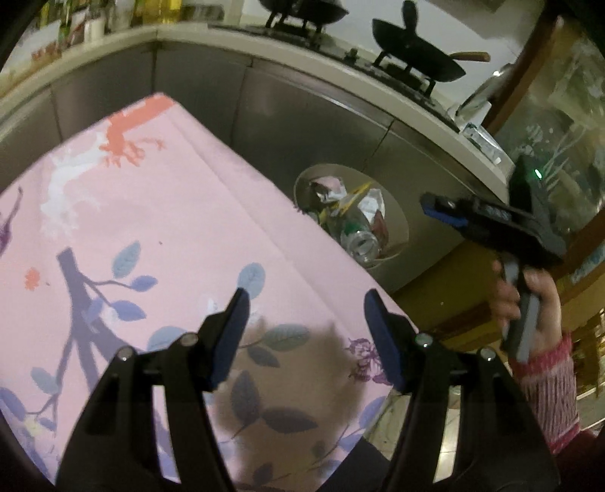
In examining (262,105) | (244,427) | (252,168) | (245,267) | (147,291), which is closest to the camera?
(244,427)

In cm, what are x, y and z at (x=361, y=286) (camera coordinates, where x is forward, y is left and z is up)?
(25.6, -6.0, -4.9)

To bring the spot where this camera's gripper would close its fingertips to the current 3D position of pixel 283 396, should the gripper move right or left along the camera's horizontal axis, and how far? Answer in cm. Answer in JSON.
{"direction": "left", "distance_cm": 2.1}

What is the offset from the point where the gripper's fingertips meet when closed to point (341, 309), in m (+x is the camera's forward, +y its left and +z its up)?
(0.106, -0.035, -0.035)

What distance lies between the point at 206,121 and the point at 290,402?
0.703 metres

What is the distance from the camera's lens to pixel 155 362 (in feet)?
0.208

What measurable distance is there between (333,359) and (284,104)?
0.525m

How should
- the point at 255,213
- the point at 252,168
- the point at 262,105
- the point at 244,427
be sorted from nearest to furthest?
the point at 244,427 < the point at 255,213 < the point at 252,168 < the point at 262,105

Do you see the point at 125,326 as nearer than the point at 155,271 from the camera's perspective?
Yes

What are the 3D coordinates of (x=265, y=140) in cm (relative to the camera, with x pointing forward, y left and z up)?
(57.1, 11.1, 26.8)

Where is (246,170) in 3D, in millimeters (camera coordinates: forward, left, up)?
(280, 77, 90)

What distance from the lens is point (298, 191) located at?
365 mm

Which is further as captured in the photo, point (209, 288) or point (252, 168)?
point (252, 168)

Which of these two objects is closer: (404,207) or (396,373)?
(396,373)

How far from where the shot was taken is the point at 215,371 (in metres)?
0.065

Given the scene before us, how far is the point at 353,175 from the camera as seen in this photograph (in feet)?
1.409

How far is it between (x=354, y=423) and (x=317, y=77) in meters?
0.584

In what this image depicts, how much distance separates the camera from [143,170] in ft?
0.762

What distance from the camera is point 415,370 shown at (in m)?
0.067

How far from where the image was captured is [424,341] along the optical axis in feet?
0.251

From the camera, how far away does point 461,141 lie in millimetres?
405

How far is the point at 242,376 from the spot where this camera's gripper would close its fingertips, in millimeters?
104

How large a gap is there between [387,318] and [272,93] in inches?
21.83

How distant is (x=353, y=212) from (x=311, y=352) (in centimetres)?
20.9

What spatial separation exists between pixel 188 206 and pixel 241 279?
10.2 centimetres

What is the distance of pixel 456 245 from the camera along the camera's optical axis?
595 mm

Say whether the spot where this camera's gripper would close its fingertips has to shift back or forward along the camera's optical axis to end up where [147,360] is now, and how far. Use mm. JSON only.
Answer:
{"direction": "back", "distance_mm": 67}
